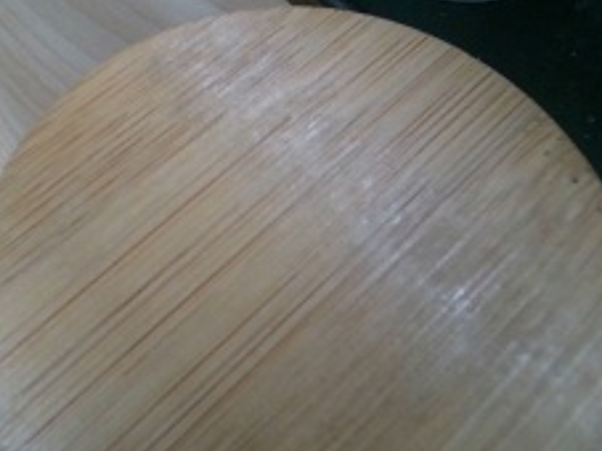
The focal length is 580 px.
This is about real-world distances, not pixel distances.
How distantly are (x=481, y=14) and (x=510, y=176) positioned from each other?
126mm

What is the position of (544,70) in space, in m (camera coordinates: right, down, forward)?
(0.064, -0.042, 0.163)

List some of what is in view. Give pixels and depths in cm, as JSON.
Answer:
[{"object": "bamboo lid", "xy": [306, 271], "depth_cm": 5.2}]

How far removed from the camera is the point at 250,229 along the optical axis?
53 millimetres

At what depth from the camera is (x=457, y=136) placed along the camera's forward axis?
2.31 inches

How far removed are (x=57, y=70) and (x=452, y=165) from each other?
0.455 feet

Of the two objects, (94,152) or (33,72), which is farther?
(33,72)

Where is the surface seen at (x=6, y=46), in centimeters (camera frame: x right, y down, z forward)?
(-8.8, -5.4, 16.0)

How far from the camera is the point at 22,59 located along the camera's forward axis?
0.159m

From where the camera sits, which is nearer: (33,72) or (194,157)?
(194,157)

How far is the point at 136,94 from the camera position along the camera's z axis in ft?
0.182

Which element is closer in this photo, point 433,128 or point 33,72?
point 433,128

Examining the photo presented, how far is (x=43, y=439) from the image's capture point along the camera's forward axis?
4.5cm

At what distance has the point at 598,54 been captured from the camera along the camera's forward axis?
0.167m

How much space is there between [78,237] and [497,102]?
4.3 centimetres

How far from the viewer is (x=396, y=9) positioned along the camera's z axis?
0.165 m

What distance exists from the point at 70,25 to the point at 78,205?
5.40 inches

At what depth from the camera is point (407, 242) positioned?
0.179ft
